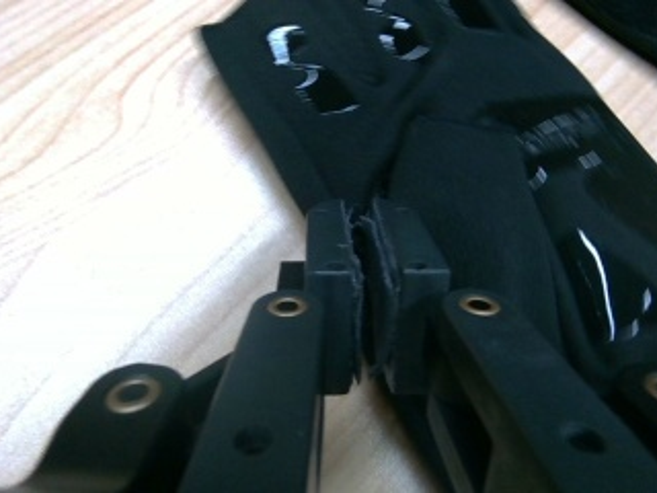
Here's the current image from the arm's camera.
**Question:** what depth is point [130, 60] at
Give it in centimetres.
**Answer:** 12.6 cm.

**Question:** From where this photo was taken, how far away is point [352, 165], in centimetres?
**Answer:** 10.7 cm.

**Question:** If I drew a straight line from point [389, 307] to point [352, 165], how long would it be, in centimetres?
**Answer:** 4.0 cm.

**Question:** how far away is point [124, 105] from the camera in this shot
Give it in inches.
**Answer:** 4.7 in.

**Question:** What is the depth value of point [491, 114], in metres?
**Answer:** 0.116 m.

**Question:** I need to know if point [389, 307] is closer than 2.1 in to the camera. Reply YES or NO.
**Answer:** NO.

